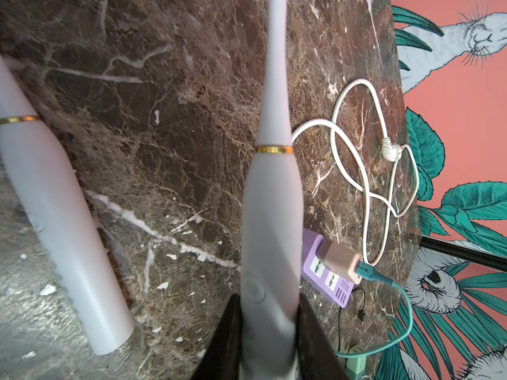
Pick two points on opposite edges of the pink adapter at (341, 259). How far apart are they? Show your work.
Actual size: about 3.3 cm
Opposite edges: (335, 273), (348, 247)
Size in the image = sqrt((348 - 335)^2 + (273 - 247)^2) = 29 px
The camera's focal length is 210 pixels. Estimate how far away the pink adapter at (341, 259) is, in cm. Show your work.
Distance from the camera = focal length * actual size / size in the image = 210 * 3.3 / 29 = 23.9 cm
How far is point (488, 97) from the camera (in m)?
0.437
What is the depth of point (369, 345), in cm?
54.4
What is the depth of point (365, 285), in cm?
47.8
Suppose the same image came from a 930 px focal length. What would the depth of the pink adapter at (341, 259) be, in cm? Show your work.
Distance from the camera = focal length * actual size / size in the image = 930 * 3.3 / 29 = 105.8 cm
